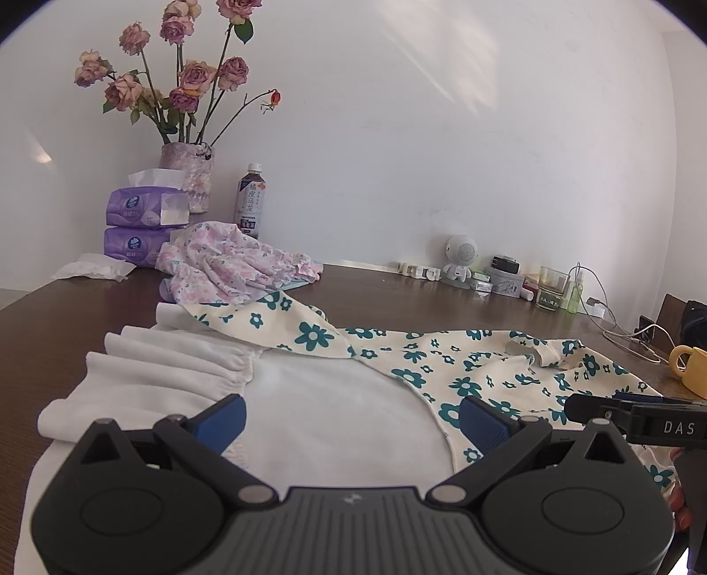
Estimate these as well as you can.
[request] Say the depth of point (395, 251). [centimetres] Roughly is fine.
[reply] 82 cm.
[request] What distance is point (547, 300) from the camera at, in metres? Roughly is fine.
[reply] 0.76 m.
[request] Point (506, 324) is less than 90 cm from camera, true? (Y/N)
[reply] Y.
